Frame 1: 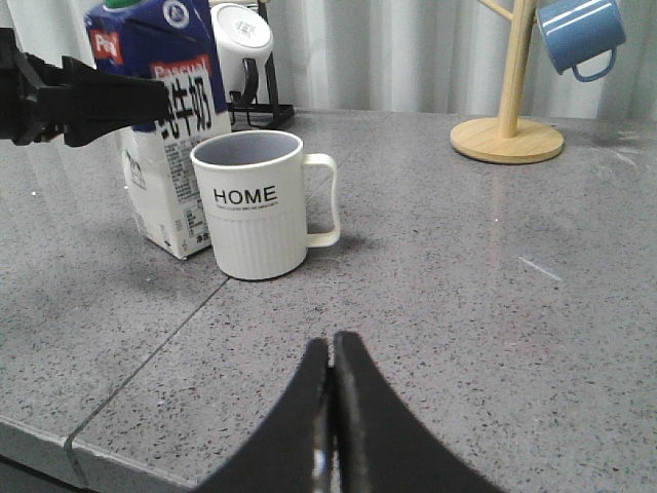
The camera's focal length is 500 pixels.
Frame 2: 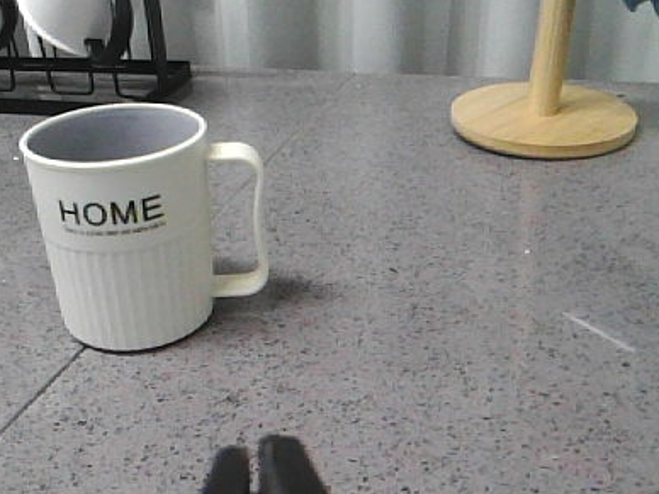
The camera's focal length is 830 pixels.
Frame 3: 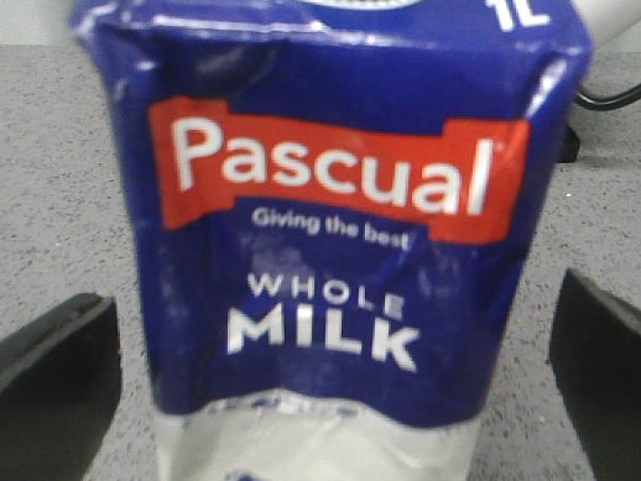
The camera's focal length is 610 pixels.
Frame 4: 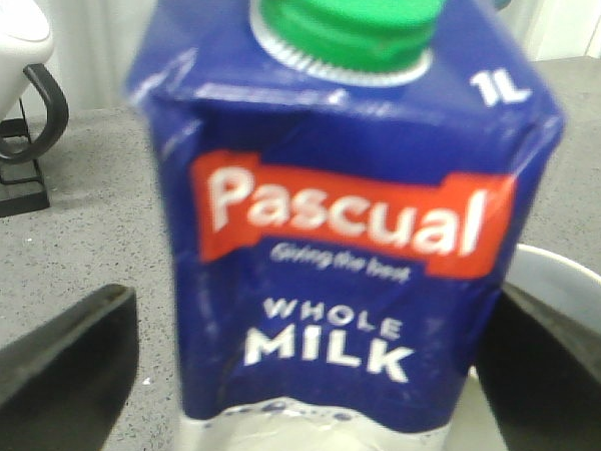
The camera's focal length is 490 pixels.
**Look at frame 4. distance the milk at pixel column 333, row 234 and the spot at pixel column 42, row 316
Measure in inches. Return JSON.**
{"estimate_in": 9.8}

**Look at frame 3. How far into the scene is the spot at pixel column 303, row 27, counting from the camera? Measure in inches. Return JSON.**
{"estimate_in": 3.1}

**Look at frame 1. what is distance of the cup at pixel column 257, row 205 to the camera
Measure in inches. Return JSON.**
{"estimate_in": 14.1}

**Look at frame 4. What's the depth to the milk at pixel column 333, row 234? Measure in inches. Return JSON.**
{"estimate_in": 3.6}

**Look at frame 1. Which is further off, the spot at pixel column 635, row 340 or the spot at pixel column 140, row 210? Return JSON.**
{"estimate": "spot at pixel column 140, row 210"}

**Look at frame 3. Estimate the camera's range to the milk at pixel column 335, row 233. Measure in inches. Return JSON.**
{"estimate_in": 3.9}

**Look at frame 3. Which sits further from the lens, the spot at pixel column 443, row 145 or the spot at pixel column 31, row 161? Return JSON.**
{"estimate": "spot at pixel column 31, row 161"}

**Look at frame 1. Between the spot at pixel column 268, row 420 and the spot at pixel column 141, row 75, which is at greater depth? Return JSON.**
{"estimate": "spot at pixel column 141, row 75"}

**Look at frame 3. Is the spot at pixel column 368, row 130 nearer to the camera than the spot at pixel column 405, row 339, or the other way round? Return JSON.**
{"estimate": "spot at pixel column 368, row 130"}

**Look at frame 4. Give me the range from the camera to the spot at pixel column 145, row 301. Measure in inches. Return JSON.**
{"estimate_in": 11.7}

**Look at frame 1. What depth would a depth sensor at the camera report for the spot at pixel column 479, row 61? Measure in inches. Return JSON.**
{"estimate_in": 28.7}

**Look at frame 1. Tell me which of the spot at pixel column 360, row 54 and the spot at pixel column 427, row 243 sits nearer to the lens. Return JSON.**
{"estimate": "spot at pixel column 427, row 243"}

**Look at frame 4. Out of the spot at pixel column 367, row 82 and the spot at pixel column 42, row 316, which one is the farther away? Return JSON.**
{"estimate": "spot at pixel column 42, row 316"}

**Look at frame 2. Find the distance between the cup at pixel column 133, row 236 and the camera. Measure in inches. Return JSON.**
{"estimate_in": 14.0}

